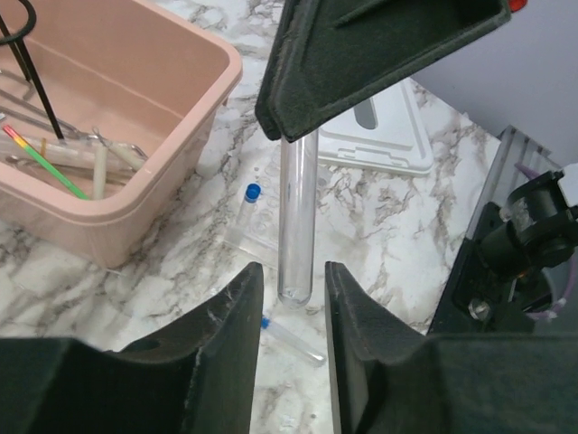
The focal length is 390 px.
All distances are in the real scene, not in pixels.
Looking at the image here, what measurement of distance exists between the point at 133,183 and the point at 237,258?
17.3 cm

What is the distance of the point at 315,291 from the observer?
421 millimetres

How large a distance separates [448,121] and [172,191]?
0.481m

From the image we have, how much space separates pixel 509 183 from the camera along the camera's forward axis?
611 millimetres

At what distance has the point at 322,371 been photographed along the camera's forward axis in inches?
14.89

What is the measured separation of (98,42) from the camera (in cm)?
40.0

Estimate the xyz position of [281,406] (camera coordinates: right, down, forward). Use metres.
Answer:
(-0.007, 0.171, 0.352)

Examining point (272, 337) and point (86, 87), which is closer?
point (272, 337)

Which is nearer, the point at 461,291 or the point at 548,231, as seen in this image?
the point at 548,231

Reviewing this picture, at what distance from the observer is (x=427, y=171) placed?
22.01 inches

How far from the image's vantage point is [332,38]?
118 mm

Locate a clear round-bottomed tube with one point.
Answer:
(297, 218)

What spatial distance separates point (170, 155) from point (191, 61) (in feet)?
0.465

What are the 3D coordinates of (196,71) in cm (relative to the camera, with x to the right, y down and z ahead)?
(-8.8, -13.9, 38.2)

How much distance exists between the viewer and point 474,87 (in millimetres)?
680

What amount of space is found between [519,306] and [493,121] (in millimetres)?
367

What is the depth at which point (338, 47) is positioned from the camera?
119 millimetres

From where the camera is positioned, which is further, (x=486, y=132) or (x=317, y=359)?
(x=486, y=132)
